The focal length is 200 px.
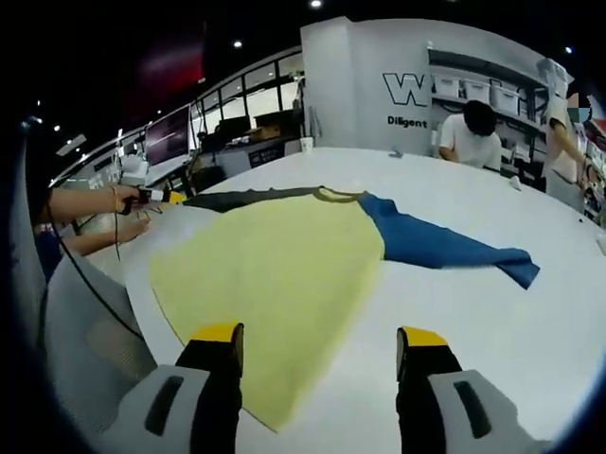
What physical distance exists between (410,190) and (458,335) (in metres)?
0.412

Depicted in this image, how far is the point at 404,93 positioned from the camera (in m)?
1.861

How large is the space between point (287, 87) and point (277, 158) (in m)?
1.913

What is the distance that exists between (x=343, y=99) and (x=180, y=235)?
2.590m

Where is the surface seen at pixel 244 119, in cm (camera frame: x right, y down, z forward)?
(-108.8, -186.7, 263.0)

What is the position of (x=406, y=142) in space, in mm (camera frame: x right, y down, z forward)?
(1217, -1257, 2221)

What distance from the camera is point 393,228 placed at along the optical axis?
1.055 ft

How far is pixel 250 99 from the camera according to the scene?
3506 mm

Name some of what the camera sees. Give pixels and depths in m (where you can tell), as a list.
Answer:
- dark grey sleeve (251, 197): 0.504 m
- pale yellow T-shirt (275, 285): 0.246 m
- white table (492, 331)

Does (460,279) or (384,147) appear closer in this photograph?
(460,279)

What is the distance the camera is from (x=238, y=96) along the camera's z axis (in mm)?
3607

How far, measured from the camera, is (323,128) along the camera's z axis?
2478 mm

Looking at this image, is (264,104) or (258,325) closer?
(258,325)

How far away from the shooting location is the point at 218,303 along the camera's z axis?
225 mm

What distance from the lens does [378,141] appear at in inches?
95.10

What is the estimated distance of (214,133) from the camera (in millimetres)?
2422

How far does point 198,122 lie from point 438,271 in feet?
21.767

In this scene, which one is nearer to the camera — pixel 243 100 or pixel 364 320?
pixel 364 320
